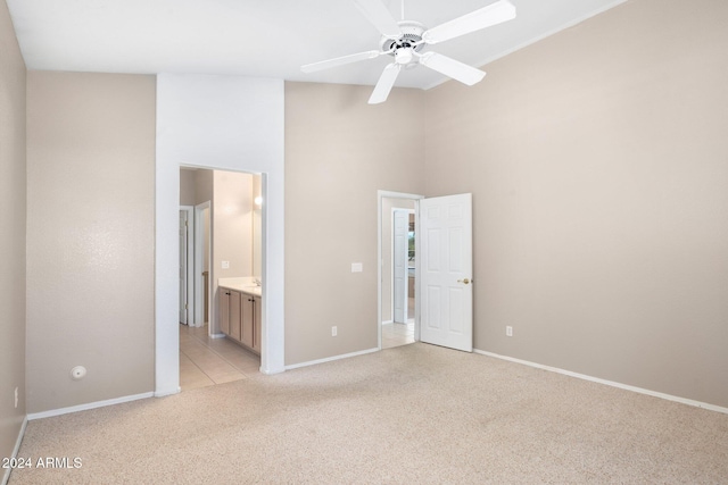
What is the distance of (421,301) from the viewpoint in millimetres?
5535

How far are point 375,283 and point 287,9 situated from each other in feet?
10.2

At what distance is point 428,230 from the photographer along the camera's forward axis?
545cm

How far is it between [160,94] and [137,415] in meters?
2.65

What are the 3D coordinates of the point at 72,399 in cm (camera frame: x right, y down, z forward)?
(-229, 123, 322)

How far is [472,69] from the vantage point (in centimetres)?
282

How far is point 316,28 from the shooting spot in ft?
10.5

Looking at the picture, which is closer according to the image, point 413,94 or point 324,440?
point 324,440

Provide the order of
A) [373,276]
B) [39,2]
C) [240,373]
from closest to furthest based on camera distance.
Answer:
[39,2], [240,373], [373,276]

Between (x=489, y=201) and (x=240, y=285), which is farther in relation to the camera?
(x=240, y=285)

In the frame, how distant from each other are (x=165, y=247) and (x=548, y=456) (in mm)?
3300

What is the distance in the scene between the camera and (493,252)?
476cm

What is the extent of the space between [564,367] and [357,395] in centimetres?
213

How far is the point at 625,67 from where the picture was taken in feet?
12.0

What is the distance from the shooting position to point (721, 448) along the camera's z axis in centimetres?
263

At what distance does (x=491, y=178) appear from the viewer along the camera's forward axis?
4754 mm

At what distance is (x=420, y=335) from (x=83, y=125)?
4.35 meters

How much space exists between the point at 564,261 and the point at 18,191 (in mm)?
4576

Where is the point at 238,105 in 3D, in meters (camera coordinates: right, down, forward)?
(-1.23, -1.35, 4.04)

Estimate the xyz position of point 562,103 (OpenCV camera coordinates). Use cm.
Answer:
(198, -139, 411)

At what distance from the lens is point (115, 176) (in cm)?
338

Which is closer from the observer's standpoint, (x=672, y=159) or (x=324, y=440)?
(x=324, y=440)

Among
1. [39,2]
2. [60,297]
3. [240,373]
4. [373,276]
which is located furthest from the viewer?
[373,276]
